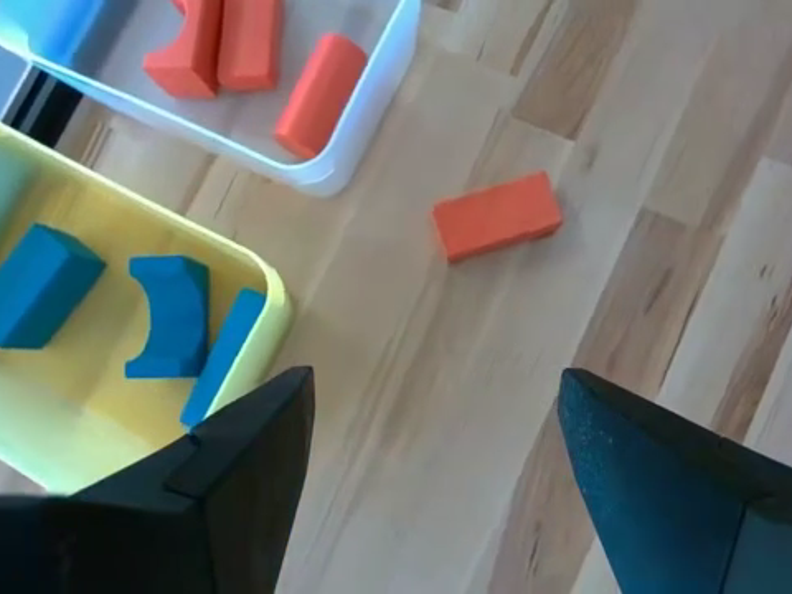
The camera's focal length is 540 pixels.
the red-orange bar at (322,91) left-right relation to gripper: left
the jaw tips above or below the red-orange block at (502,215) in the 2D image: below
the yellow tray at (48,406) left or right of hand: left
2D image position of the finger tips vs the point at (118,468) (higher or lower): higher
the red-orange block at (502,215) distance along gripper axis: 168 mm
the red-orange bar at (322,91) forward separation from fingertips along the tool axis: 187 mm
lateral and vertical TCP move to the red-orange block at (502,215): right by 41 mm and up by 5 mm
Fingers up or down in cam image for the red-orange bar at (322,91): up
